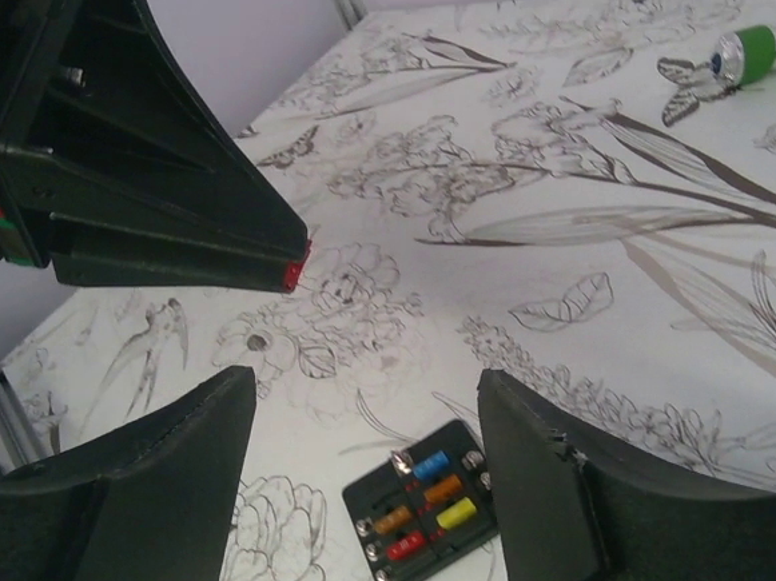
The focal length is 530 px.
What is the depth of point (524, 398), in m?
0.117
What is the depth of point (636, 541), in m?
0.062
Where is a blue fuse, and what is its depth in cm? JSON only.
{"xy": [436, 464], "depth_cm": 27.9}
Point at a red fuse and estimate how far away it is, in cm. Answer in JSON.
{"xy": [414, 541], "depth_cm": 26.0}
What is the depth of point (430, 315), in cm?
38.1
